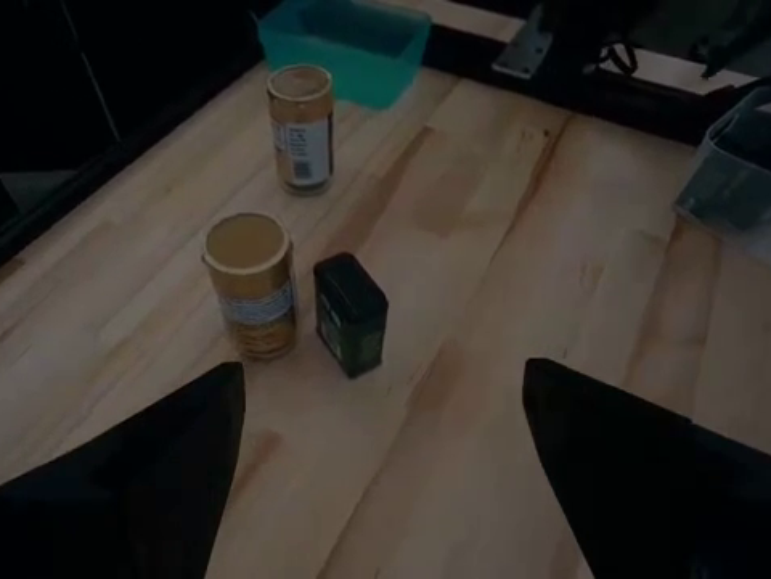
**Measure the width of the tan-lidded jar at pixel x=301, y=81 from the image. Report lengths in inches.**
2.1

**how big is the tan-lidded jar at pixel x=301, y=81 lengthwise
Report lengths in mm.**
119

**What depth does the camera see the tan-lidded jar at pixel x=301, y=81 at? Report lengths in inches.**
18.4

